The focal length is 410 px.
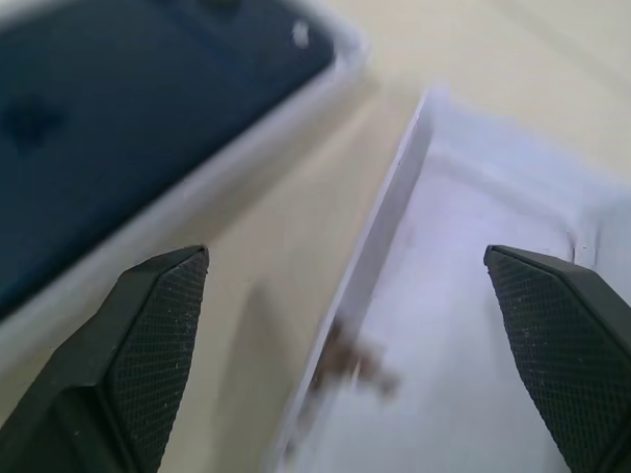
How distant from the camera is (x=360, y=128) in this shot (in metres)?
0.178

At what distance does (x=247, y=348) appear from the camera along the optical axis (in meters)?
0.122

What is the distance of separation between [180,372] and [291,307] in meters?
0.055

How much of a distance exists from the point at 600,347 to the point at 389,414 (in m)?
0.075

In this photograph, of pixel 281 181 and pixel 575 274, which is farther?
pixel 281 181

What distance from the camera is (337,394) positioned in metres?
0.124

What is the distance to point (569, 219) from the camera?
0.586 ft

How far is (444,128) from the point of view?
18.2 centimetres

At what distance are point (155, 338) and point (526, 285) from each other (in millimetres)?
73

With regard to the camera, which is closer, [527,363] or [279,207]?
[527,363]

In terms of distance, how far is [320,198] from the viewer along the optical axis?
15.6 centimetres

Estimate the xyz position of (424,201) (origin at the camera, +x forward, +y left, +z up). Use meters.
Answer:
(0.165, -0.044, 0.014)

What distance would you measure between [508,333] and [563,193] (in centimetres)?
11.9

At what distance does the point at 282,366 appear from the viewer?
123 millimetres

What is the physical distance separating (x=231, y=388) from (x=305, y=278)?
42 mm

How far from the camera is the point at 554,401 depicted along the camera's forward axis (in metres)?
0.075

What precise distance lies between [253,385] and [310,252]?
0.157 ft

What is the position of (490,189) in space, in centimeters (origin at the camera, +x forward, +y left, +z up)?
(17.7, -7.5, 2.0)

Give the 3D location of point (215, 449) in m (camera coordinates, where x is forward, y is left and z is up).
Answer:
(0.108, 0.026, -0.056)

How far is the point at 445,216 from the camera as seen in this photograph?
16.5 centimetres

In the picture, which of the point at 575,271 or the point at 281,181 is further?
the point at 281,181
